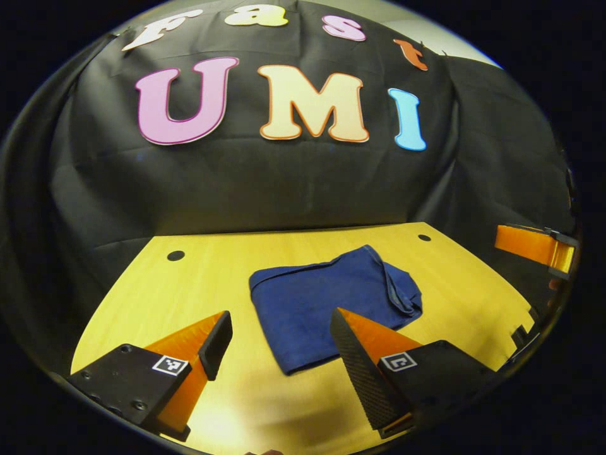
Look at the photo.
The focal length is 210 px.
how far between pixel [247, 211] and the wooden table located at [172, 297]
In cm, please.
about 34.7 cm
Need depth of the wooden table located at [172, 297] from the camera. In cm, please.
about 33.0 cm
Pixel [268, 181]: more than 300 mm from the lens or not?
yep
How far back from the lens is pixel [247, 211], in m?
about 0.576 m
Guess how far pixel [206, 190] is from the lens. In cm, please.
about 51.5 cm
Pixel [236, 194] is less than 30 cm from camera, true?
nope
